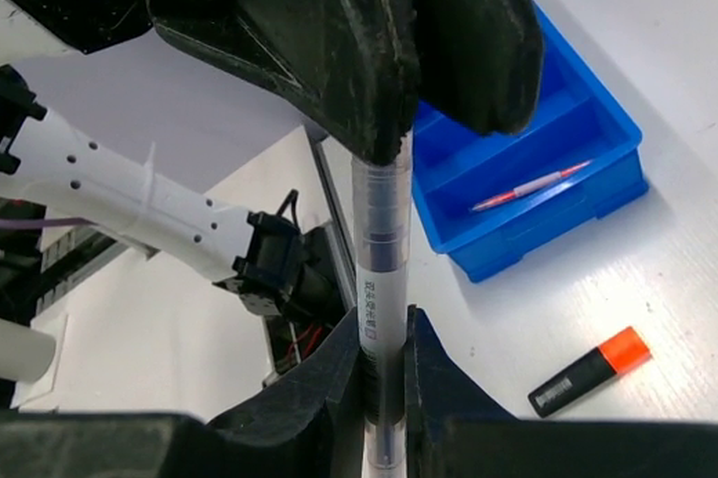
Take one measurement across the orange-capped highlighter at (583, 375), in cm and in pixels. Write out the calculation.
Real size ≈ 10.2 cm
Endpoints: (534, 405), (641, 341)
Size in pixels = sqrt((641 - 534)^2 + (405 - 341)^2) = 125 px
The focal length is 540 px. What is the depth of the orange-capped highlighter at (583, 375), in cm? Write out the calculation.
Distance = focal length * real size / size in pixels = 540 * 10.2 / 125 = 44.1 cm
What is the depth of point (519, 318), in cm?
50.7
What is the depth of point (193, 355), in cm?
69.7
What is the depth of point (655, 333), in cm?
44.4
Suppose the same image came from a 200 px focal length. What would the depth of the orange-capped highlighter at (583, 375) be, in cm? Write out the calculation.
Distance = focal length * real size / size in pixels = 200 * 10.2 / 125 = 16.3 cm
